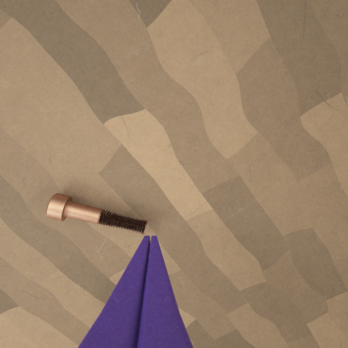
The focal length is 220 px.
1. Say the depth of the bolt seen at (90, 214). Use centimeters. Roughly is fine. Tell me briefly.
The camera is separated from the bolt seen at (90, 214) by 16 centimeters.
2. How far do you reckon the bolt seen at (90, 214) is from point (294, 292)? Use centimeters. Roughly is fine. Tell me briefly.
Measured in 3D, the distance from the bolt seen at (90, 214) to point (294, 292) is 21 centimeters.
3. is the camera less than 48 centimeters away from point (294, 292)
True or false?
True
